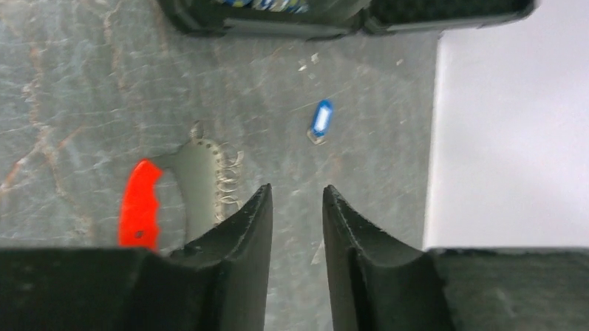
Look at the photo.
Counting only the direction the gripper points, the black case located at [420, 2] is ahead of the jaw tips by thirty centimetres.
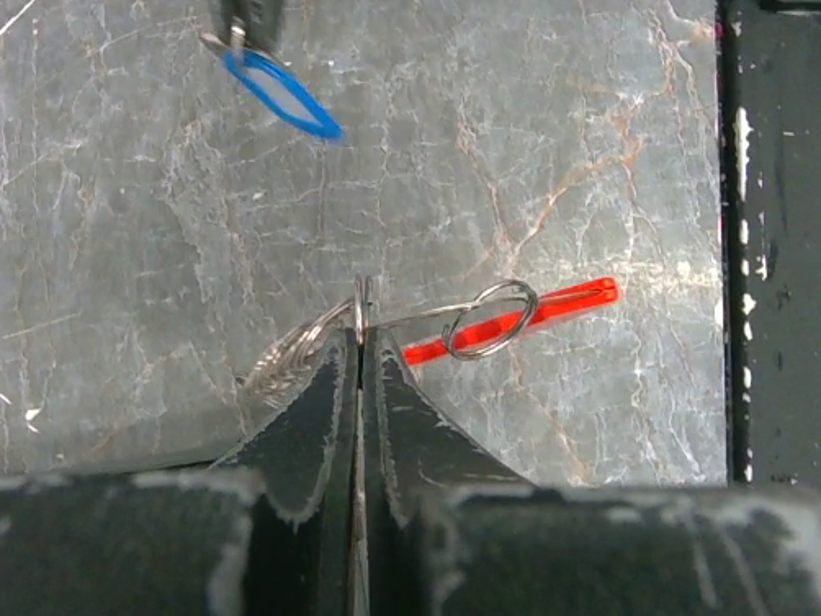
Counting only the direction the gripper points, the red strip is ahead of the jaw tips by eleven centimetres.
